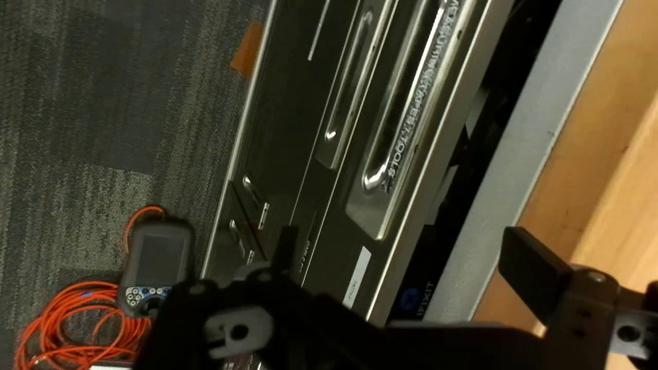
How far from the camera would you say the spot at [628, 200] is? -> 18.5 centimeters
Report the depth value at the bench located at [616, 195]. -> 18.0 centimeters
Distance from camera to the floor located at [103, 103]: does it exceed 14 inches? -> Yes
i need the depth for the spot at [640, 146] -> 17.4 centimeters
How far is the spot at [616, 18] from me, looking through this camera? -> 19.2 centimeters
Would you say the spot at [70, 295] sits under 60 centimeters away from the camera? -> No
